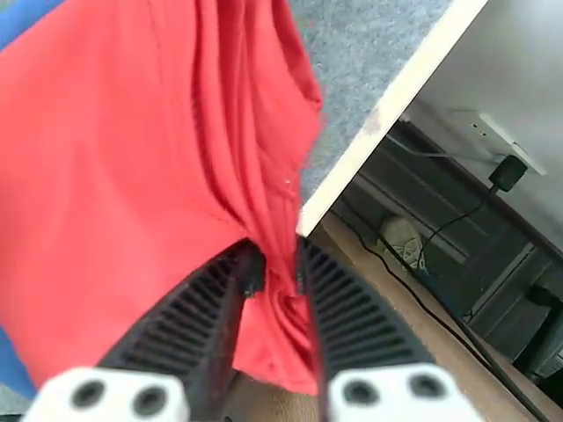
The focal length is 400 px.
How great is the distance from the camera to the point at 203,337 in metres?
0.088

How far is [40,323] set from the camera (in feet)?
0.575

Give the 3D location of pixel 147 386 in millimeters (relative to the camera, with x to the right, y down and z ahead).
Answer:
(-24, 33, 73)

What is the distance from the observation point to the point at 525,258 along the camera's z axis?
3.736 ft

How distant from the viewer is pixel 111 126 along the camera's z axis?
0.504ft

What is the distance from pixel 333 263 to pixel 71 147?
11.3 centimetres

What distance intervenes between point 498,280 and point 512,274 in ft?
0.140

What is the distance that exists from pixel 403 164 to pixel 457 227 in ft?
0.802

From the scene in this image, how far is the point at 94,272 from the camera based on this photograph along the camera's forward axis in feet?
0.566

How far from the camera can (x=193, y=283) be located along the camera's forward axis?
10.3 cm

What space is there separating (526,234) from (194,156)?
1.223 m

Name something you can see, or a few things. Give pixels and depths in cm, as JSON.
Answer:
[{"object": "red shirt", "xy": [115, 176], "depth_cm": 16.0}]

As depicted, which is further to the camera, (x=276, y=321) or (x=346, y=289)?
(x=276, y=321)

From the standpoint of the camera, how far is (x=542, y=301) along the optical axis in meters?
1.161

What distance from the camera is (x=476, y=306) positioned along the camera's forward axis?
1172 millimetres

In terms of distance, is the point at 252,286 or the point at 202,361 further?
the point at 252,286

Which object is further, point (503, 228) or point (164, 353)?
point (503, 228)

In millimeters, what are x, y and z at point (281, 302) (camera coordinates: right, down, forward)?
(2, 35, 144)
